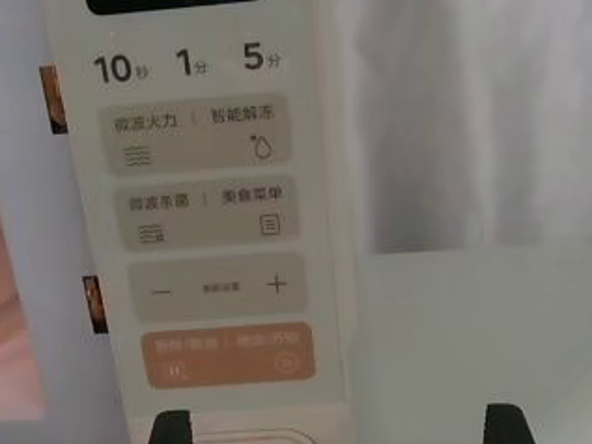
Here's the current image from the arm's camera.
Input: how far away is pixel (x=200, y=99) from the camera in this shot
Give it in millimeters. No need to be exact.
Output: Seen from the camera, pixel (x=200, y=99) lies at a depth of 222 mm.
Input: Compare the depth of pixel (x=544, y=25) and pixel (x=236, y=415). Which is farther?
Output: Ranking pixel (x=544, y=25) and pixel (x=236, y=415) by depth, the farther comes out as pixel (x=544, y=25).
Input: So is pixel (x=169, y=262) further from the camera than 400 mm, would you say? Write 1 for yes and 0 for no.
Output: 0
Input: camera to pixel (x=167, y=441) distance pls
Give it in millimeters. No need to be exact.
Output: Pixel (x=167, y=441) sits 163 mm from the camera.
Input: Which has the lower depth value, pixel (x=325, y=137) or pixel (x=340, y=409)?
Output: Comparing how far pixel (x=325, y=137) and pixel (x=340, y=409) are from the camera, the nearer is pixel (x=325, y=137).
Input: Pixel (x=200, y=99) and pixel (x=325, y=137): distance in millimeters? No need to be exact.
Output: A string stretched from pixel (x=200, y=99) to pixel (x=325, y=137) would measure 40 mm.
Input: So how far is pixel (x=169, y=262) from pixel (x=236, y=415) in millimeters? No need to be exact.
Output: The segment joining pixel (x=169, y=262) and pixel (x=236, y=415) has a length of 63 mm.
